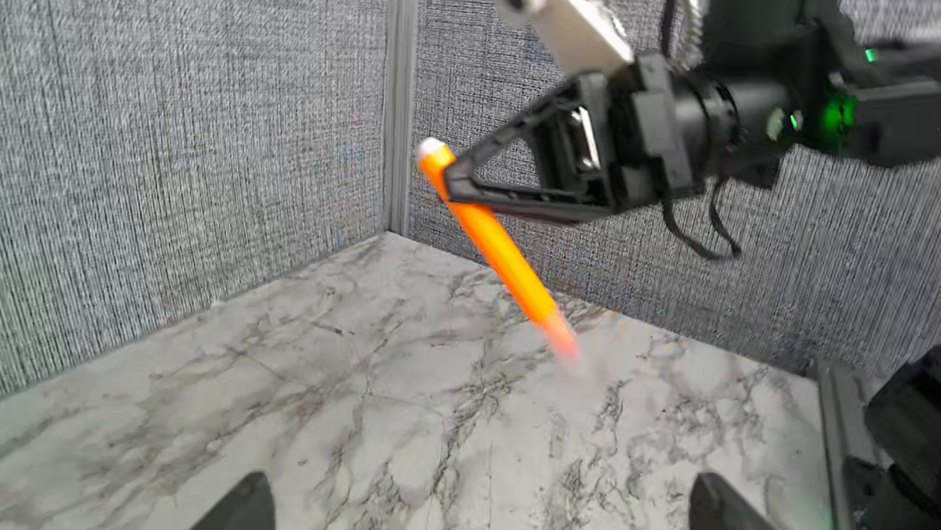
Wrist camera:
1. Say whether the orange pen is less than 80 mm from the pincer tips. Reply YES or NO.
NO
